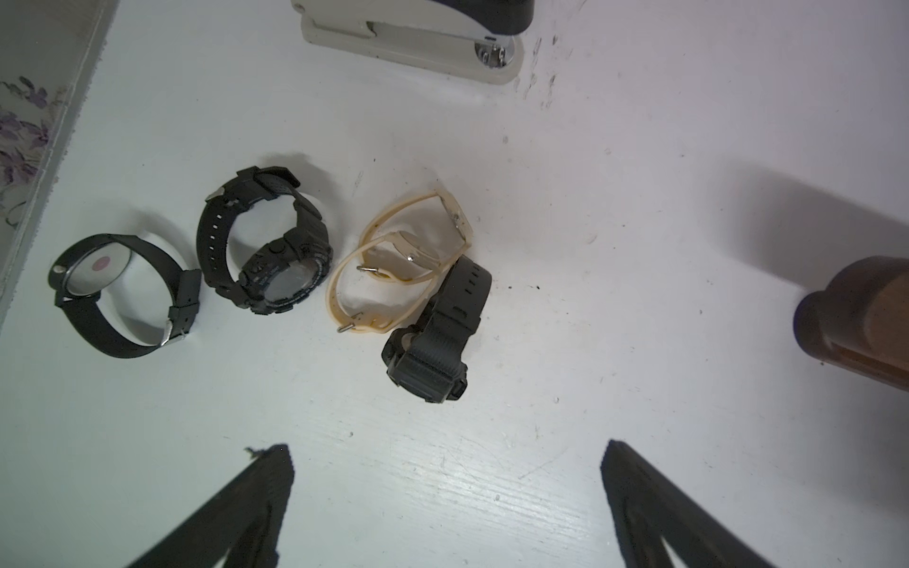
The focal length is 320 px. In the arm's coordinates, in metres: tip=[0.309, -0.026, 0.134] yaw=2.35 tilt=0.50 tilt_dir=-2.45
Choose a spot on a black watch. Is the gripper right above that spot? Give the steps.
Black watch: at (289, 267)
Going straight down, the gripper lands at: (442, 387)
Error right in the image ~ -0.085 m
Error up in the image ~ 0.060 m
Image right, in the arm's axes = (cos(yaw), sin(yaw)) = (cos(2.35), sin(2.35)) = (-0.703, 0.711)
Image up, in the arm's axes = (-sin(yaw), cos(yaw)) = (-0.711, -0.703)
Move = error right * image right + error up * image up = -0.085 * (-0.703, 0.711) + 0.060 * (-0.711, -0.703) = (0.017, -0.103) m
New position = tip + move = (0.309, -0.026) + (0.017, -0.103) = (0.326, -0.129) m
Distance to move = sqrt(0.017**2 + (-0.103)**2) = 0.104 m
Lined up (within 0.02 m)? 0.104 >= 0.02, so no
